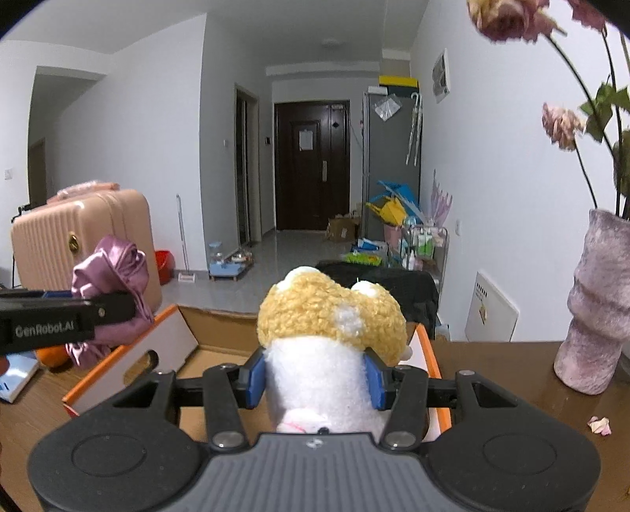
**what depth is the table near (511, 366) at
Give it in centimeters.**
Roughly 34.0 cm

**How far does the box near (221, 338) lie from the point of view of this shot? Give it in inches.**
Roughly 15.1 in

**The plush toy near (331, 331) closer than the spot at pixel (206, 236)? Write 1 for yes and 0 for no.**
1

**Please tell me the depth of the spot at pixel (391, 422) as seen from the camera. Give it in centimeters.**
Roughly 6.5 cm

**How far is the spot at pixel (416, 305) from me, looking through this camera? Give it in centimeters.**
Roughly 100.9 cm

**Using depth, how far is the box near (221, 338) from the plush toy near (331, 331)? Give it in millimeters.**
Roughly 297 mm

